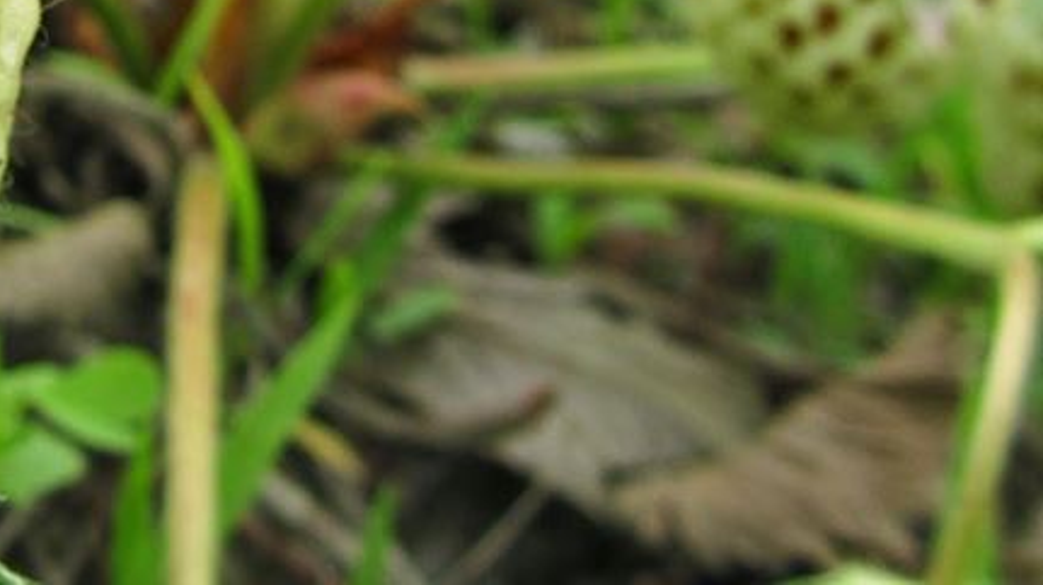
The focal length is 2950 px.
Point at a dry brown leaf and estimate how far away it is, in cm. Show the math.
Location: (565, 383)
Edge pixels: (371, 354), (753, 431)
Apparent size = sqrt((753 - 371)^2 + (431 - 354)^2) = 390 px
True size: about 2.0 cm
Depth = focal length * true size / apparent size = 2950 * 2.0 / 390 = 15.1 cm
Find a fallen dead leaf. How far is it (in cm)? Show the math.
Location: (821, 470)
Edge pixels: (652, 542), (959, 397)
Apparent size = sqrt((959 - 652)^2 + (542 - 397)^2) = 340 px
True size: about 1.7 cm
Depth = focal length * true size / apparent size = 2950 * 1.7 / 340 = 14.8 cm
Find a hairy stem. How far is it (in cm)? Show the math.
Location: (715, 192)
Edge pixels: (347, 158), (1015, 240)
Apparent size = sqrt((1015 - 347)^2 + (240 - 158)^2) = 673 px
True size: about 3.5 cm
Depth = focal length * true size / apparent size = 2950 * 3.5 / 673 = 15.3 cm
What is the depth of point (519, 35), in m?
0.187
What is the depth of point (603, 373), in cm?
15.5
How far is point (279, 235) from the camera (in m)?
0.160
